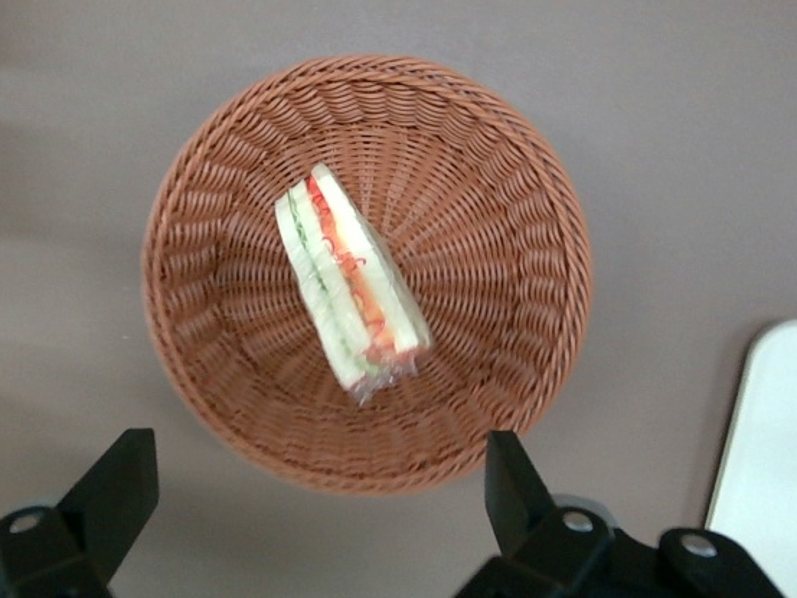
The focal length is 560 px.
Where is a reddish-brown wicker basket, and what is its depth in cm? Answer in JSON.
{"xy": [467, 193], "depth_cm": 39.5}
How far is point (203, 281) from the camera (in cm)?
40.3
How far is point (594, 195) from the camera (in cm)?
40.5
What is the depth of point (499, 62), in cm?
39.2
